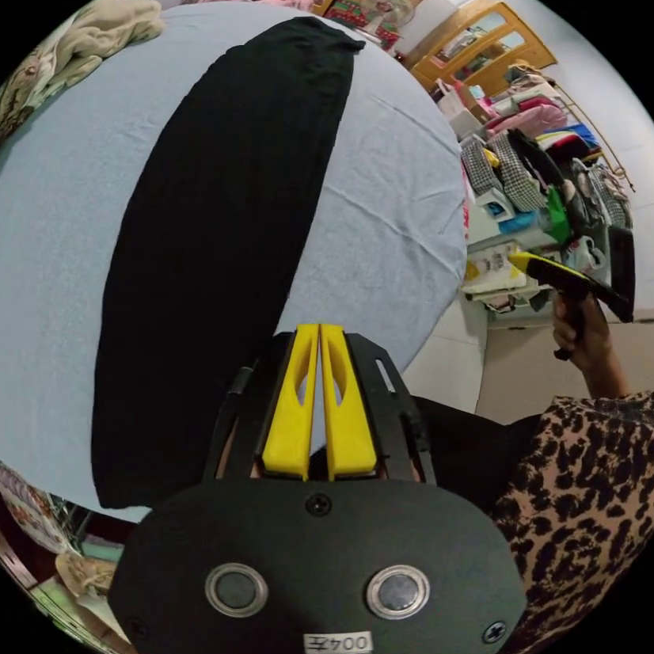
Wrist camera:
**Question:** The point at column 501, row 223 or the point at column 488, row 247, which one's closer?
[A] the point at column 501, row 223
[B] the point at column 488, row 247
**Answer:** [A] the point at column 501, row 223

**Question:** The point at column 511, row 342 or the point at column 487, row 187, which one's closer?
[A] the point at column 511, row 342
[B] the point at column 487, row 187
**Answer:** [B] the point at column 487, row 187

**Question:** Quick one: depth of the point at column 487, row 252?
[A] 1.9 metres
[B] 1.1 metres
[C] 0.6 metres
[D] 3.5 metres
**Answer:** [A] 1.9 metres

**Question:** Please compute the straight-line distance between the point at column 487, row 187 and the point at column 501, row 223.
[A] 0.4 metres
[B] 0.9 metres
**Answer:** [A] 0.4 metres

